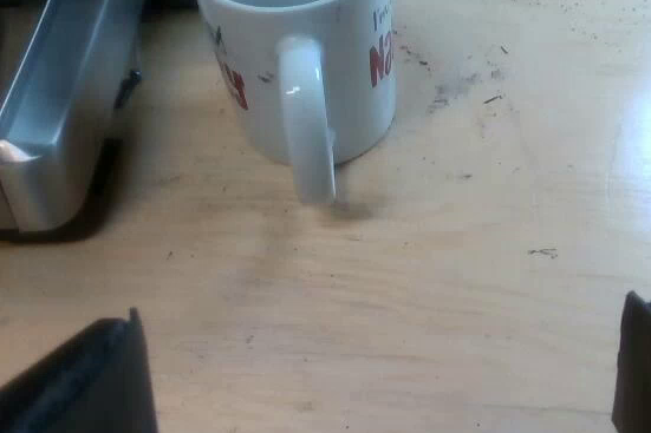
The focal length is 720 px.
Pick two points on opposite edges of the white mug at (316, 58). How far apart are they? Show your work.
Physical size ≈ 7.5 cm
Edges: (220, 64), (392, 55)
Size in the image = √((392 − 220)² + (64 − 55)²) = 172 px
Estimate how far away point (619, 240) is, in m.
0.31
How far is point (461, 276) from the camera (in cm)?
30.6
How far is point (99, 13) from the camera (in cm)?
34.1
